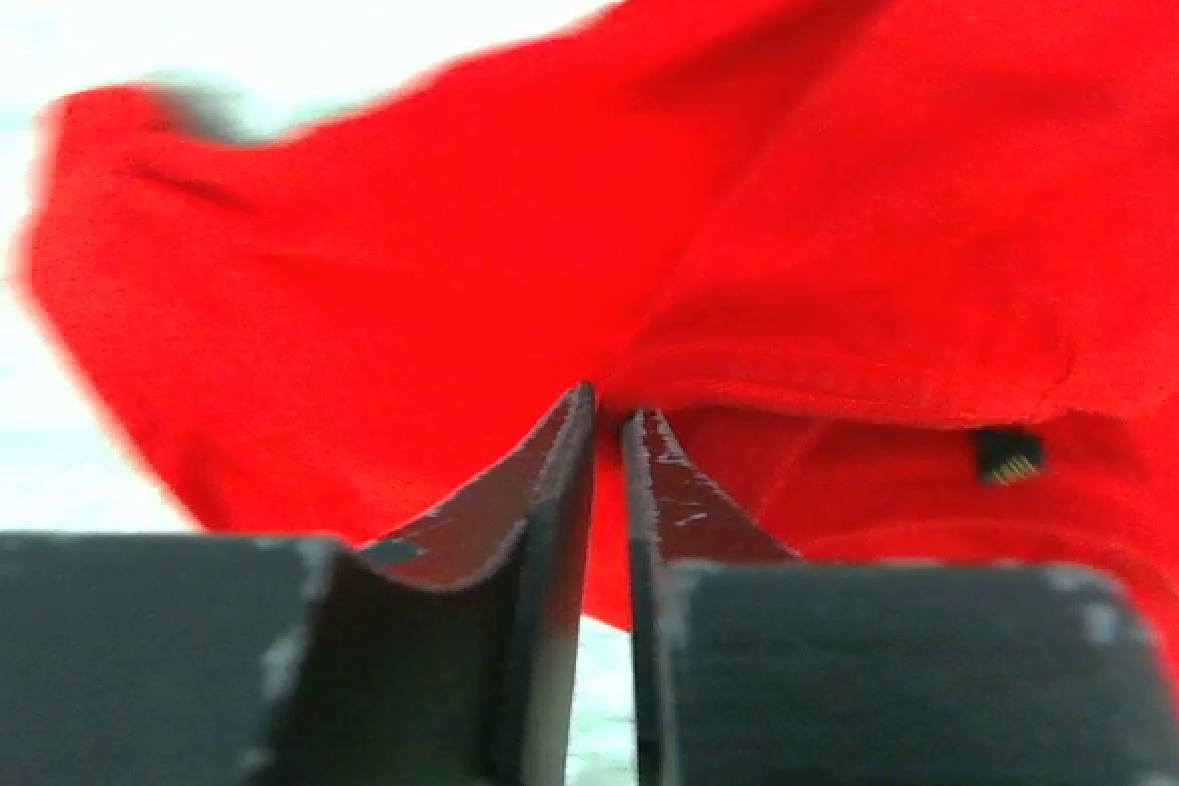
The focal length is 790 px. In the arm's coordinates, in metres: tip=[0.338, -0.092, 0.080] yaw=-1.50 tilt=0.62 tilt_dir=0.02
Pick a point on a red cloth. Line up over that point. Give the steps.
Red cloth: pixel (912, 169)
Where the gripper would land: (609, 341)
Error right in the picture: about 0.067 m
Error up in the picture: about 0.043 m
Picture right, in the arm's axes = (cos(yaw), sin(yaw)) = (cos(-1.50), sin(-1.50)) = (0.071, -0.997)
Picture up, in the arm's axes = (-sin(yaw), cos(yaw)) = (0.997, 0.071)
Move = error right * picture right + error up * picture up = 0.067 * (0.071, -0.997) + 0.043 * (0.997, 0.071) = (0.048, -0.064) m
Goal = tip + move = (0.338, -0.092) + (0.048, -0.064) = (0.386, -0.156) m
Length of the move = sqrt(0.048^2 + (-0.064)^2) = 0.080 m
Lined up already (within 0.02 m)? 0.080 >= 0.02, so no
